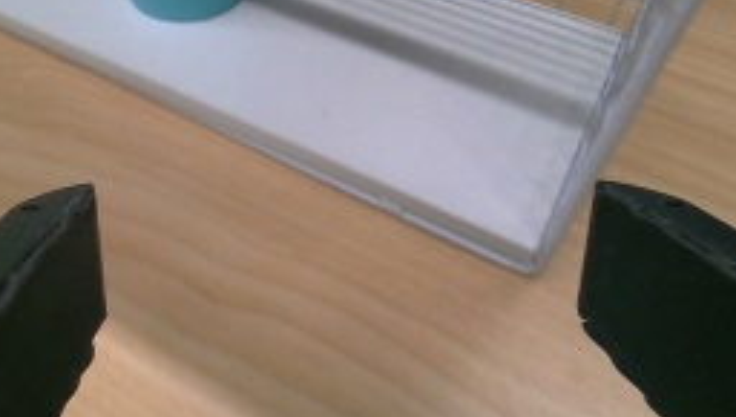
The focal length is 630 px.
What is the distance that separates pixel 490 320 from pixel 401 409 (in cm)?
4.7

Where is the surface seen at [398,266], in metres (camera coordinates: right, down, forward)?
(0.010, 0.021, 0.236)

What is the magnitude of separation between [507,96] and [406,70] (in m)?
0.048

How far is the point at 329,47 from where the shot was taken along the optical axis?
0.997ft

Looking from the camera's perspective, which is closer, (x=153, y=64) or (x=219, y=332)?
(x=219, y=332)

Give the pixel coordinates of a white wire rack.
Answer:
[369,96]

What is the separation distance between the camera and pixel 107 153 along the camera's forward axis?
25.1 centimetres

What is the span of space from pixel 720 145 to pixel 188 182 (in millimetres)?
237

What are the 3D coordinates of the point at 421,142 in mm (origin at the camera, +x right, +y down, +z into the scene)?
(22, -29, 271)

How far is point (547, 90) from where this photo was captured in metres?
0.303

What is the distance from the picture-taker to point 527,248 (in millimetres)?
239

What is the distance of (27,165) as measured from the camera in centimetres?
24.1

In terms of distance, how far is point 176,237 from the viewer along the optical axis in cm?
23.1

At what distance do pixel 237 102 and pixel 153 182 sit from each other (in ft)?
0.175

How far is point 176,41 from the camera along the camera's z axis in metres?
0.295

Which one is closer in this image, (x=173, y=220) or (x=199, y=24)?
(x=173, y=220)

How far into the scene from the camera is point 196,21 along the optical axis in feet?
1.002

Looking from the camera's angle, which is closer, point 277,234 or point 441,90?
point 277,234
